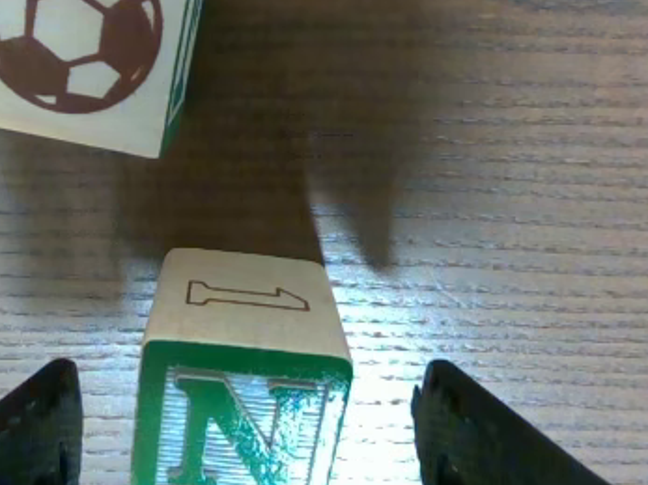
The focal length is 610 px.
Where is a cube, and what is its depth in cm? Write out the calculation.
Location: (245, 359)
Edges: (141, 373), (347, 393)
Apparent size = sqrt((347 - 141)**2 + (393 - 373)**2) = 207 px
Actual size ~ 2.9 cm
Depth = focal length * actual size / apparent size = 610 * 2.9 / 207 = 8.5 cm
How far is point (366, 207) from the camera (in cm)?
10.9
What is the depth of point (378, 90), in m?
0.103
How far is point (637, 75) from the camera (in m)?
0.102
